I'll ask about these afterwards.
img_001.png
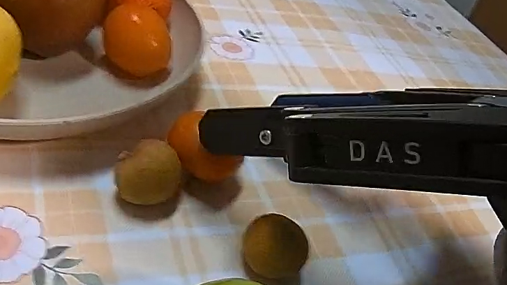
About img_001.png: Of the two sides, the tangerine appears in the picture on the left.
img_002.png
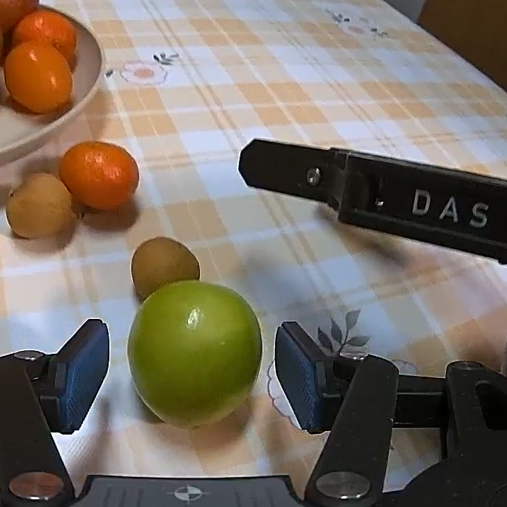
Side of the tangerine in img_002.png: left.
